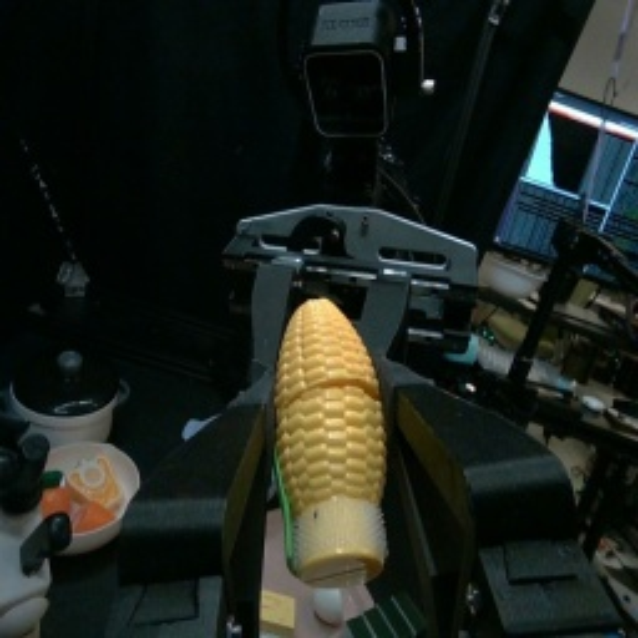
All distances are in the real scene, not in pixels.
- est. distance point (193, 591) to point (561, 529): 2.7 in
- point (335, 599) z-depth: 15.7 in
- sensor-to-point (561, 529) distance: 2.8 in
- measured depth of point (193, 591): 2.7 in
